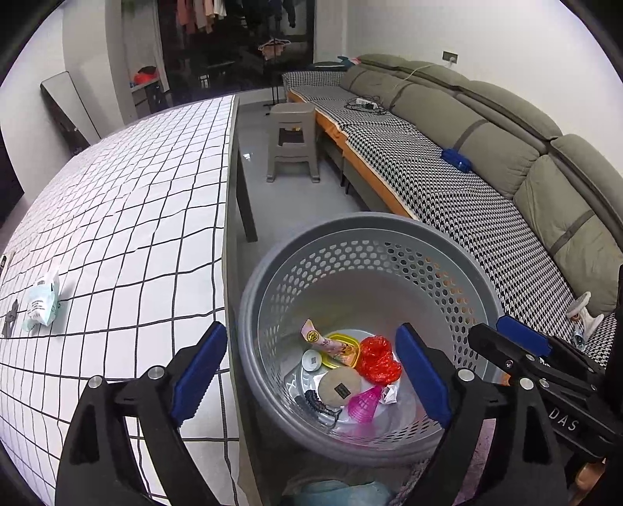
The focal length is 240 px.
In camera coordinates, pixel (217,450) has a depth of 0.10 m.
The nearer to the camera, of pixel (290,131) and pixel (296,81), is pixel (290,131).
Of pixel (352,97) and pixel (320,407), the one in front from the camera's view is pixel (320,407).
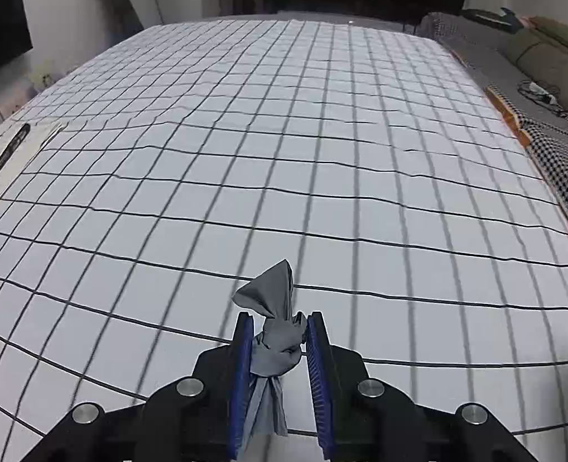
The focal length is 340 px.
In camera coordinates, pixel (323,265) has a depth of 0.24 m.
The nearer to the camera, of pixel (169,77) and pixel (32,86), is pixel (169,77).
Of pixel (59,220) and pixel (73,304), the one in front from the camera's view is pixel (73,304).
